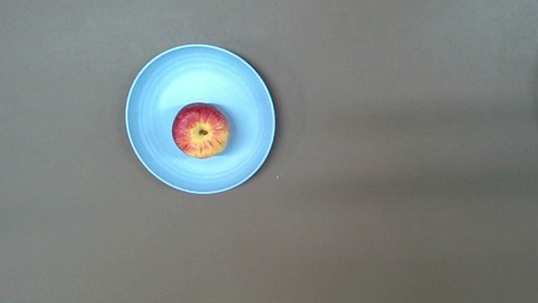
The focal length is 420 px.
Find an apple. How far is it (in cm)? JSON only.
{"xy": [199, 128], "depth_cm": 52.6}
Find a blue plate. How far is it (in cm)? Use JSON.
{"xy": [187, 74], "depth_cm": 56.5}
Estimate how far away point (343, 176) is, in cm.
60.8
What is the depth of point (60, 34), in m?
0.554
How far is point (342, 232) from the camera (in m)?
0.629
